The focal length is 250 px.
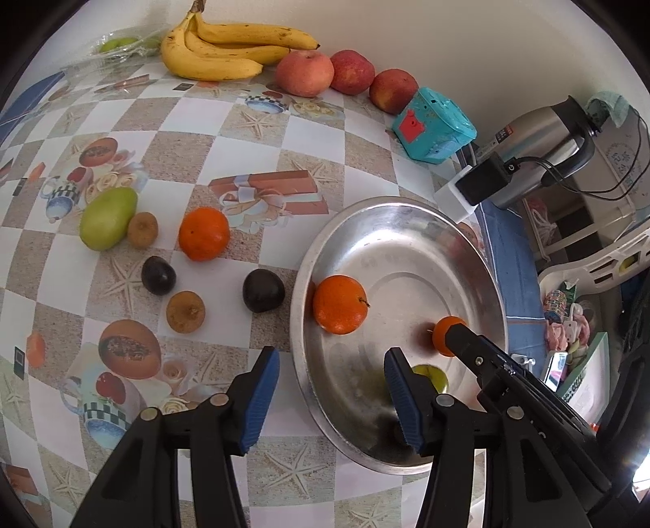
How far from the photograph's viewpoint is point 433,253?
0.798 ft

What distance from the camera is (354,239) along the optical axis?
20.1cm

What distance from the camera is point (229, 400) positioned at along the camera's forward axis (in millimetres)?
72

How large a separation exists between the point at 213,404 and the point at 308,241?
152 mm

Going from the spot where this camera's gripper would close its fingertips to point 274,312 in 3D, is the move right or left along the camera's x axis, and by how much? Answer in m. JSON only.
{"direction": "left", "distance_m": 0.038}

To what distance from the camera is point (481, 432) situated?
59 millimetres

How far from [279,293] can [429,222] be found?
161mm

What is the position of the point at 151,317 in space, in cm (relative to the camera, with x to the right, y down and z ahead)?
(-12.1, 2.1, 13.9)

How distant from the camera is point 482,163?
0.714 feet

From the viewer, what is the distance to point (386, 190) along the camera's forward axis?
25.0 cm

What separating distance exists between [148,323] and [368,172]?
0.813ft

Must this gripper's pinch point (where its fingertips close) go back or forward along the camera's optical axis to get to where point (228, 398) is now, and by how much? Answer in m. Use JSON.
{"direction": "back", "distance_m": 0.058}

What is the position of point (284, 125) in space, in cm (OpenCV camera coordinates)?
(-4.8, -17.2, 22.4)

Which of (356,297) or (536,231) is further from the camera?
(536,231)

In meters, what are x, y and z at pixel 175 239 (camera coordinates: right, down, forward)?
(-0.114, -0.035, 0.158)

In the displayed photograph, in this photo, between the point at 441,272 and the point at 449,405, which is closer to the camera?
the point at 449,405

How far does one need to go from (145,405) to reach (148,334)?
0.161ft

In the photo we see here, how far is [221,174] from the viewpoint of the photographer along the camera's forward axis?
18.5 cm

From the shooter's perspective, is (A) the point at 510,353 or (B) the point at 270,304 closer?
(B) the point at 270,304

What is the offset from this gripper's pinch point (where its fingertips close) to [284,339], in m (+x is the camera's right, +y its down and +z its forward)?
(-0.031, 0.003, 0.040)

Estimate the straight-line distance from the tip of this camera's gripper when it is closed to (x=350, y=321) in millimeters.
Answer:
35

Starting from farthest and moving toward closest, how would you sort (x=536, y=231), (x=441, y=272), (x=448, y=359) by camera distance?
(x=536, y=231)
(x=441, y=272)
(x=448, y=359)

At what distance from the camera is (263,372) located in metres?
0.090

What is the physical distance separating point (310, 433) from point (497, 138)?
0.492 m

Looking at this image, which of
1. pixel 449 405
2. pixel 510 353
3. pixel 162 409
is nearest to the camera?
pixel 449 405

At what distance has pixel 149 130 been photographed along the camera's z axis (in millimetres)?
165

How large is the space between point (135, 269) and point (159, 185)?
75mm
